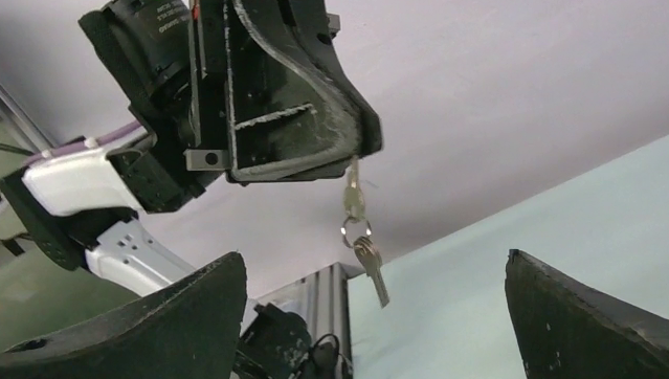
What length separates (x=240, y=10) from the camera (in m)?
0.205

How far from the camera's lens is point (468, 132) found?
0.738m

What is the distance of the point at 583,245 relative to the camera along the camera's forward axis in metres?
0.561

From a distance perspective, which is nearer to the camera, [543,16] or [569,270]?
[569,270]

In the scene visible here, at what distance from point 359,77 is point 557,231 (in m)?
0.374

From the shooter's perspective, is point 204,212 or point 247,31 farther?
point 204,212

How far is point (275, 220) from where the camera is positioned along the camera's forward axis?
0.806 m

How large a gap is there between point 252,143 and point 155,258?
35.8cm

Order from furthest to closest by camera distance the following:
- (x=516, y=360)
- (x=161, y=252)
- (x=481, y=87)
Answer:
(x=481, y=87) > (x=161, y=252) > (x=516, y=360)

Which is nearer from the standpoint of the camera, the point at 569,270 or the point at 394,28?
the point at 569,270

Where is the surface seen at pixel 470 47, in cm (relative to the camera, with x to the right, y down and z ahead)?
(21.1, -21.9, 68.7)

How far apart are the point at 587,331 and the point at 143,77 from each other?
27.8 cm

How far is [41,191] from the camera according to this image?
46.6cm

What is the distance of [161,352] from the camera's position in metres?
0.091

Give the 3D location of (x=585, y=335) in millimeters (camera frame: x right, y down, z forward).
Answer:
(51, 30, 85)

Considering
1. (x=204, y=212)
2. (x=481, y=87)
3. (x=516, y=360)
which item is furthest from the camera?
(x=204, y=212)

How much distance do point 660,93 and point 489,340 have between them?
1.764 feet

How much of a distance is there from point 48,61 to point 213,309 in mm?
732

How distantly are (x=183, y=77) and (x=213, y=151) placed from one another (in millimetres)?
94

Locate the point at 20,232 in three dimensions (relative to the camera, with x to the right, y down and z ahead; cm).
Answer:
(-50.7, 7.2, 77.3)

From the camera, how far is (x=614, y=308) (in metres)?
0.088

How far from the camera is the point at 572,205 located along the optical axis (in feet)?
2.104

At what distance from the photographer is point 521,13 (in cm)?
66.5
